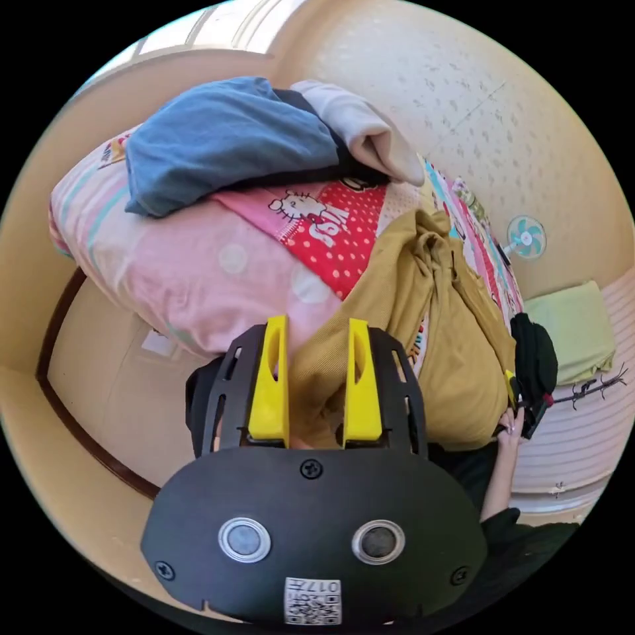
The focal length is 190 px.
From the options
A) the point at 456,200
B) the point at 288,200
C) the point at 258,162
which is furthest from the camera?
the point at 456,200

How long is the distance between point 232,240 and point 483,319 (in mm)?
516

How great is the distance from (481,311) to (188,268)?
1.788 feet

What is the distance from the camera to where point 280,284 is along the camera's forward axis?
0.647 ft

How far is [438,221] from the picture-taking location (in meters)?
0.301

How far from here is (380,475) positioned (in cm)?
4.3

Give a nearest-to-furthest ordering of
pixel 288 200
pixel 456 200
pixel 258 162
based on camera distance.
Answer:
pixel 258 162
pixel 288 200
pixel 456 200

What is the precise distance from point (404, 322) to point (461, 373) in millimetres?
163

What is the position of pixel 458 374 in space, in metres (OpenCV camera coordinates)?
(0.236, 0.086, 0.263)

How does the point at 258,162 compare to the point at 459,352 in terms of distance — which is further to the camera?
the point at 459,352

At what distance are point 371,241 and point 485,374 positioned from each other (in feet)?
1.190

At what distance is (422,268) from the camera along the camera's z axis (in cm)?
29.0

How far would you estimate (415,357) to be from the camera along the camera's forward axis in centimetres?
23.9

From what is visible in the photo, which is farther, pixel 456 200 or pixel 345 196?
pixel 456 200

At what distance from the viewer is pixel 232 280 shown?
0.182 metres

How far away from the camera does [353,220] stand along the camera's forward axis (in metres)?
0.276

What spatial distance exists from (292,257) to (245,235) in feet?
0.201

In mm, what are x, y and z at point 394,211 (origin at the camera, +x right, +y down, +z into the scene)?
(165, -252, 356)

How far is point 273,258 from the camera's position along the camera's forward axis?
0.649 ft

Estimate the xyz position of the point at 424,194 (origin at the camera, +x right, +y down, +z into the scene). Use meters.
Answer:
(0.375, -0.471, 0.518)

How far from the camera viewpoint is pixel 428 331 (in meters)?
0.263

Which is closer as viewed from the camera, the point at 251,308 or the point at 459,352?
the point at 251,308

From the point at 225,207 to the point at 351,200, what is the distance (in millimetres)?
228
